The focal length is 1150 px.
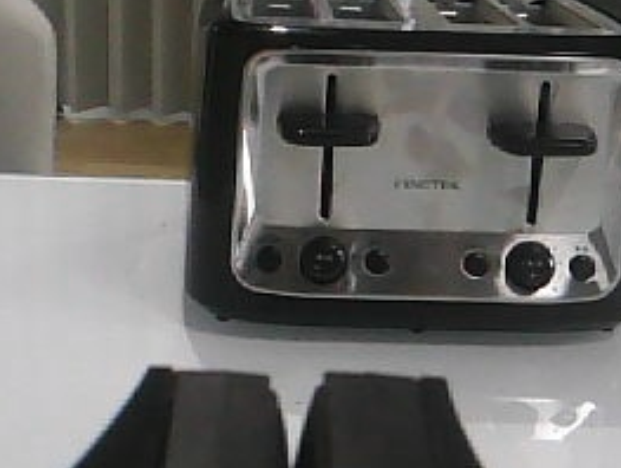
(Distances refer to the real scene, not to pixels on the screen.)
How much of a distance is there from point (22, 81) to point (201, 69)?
1.09 m

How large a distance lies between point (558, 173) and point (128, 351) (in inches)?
9.89

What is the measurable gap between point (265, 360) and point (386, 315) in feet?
0.24

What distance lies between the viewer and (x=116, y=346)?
0.63 metres

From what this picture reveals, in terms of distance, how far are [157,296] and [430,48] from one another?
227 mm

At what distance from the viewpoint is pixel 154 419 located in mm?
107

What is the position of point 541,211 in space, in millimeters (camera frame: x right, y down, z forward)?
(127, -12, 636)

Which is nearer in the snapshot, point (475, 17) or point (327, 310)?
point (327, 310)

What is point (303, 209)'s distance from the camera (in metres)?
0.63

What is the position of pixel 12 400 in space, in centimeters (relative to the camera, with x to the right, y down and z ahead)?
(-14.5, 8.1, 56.6)

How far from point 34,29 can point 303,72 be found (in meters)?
1.14

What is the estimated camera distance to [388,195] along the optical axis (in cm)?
63.2

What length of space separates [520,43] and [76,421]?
296 mm

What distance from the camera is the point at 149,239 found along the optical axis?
31.16 inches

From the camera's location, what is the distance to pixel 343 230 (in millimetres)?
639

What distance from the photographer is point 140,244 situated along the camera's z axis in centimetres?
78.1

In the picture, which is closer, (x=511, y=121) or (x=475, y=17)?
(x=511, y=121)

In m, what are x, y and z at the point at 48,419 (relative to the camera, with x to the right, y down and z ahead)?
(-0.124, 0.087, 0.550)

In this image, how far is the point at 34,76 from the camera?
166.1cm

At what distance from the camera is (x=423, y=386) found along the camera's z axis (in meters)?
0.11
